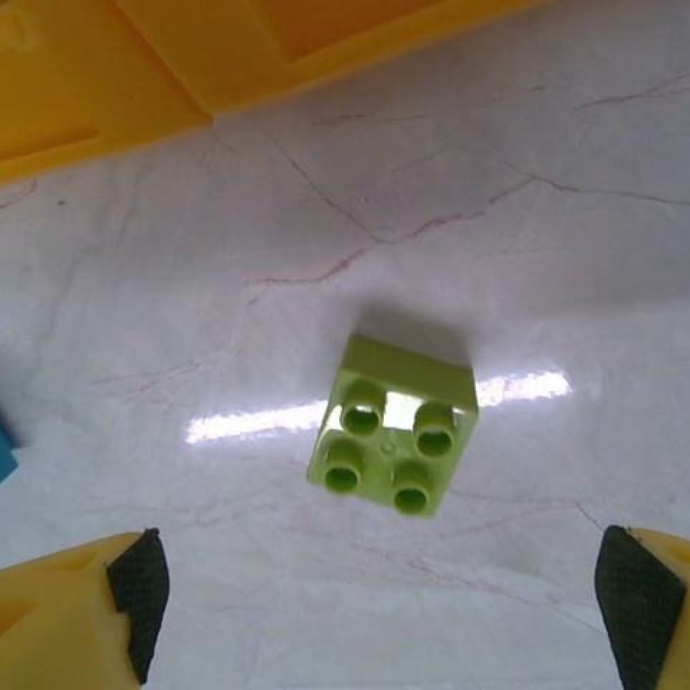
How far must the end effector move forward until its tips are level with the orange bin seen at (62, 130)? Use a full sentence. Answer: Moving straight along its axis, the tool tip reaches the level of the orange bin after 2.2 centimetres.
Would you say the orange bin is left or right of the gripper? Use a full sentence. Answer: Relative to the gripper, the orange bin is on the left.
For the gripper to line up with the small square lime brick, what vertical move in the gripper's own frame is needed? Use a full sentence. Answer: In the gripper frame, the vertical correction needed to align with the small square lime brick is 0.5 centimetres up.
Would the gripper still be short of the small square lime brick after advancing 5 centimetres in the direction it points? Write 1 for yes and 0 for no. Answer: 0
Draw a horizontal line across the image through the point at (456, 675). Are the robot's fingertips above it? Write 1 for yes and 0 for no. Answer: 1.
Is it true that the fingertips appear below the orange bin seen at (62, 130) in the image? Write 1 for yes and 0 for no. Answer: 1.
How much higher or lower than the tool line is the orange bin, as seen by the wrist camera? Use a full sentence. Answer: According to the wrist camera, the orange bin sits relative to the claw's center line at 6.5 centimetres up.
